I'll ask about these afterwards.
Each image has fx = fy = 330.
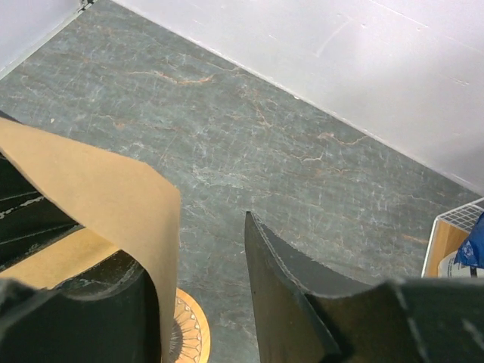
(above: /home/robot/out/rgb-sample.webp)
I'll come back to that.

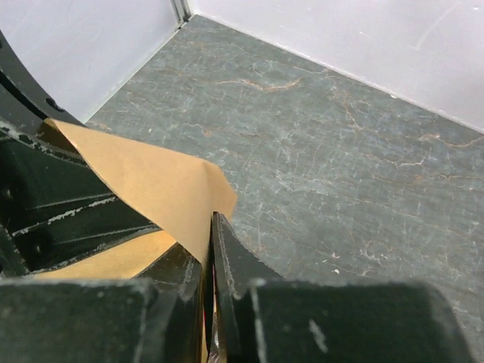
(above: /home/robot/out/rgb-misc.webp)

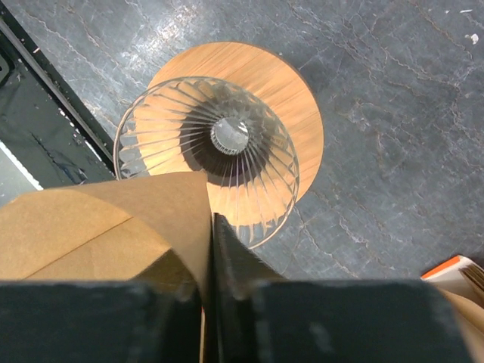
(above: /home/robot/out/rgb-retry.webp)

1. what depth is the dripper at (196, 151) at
approximately 8.6 inches
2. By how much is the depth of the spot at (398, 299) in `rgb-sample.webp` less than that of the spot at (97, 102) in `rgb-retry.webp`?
13.3 inches
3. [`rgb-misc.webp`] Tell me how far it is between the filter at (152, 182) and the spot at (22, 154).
approximately 2.2 inches
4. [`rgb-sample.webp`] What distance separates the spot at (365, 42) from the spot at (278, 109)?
approximately 7.8 inches
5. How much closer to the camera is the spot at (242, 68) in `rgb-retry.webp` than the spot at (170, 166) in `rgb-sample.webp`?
15.9 inches
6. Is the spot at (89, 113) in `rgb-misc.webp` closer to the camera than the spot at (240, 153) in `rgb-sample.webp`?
no
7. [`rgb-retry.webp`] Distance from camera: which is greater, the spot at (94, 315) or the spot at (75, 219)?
the spot at (75, 219)
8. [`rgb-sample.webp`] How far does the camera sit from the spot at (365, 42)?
approximately 21.7 inches
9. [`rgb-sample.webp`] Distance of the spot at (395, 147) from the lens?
approximately 27.1 inches
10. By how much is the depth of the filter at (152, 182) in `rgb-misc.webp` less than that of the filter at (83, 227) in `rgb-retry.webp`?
0.9 inches
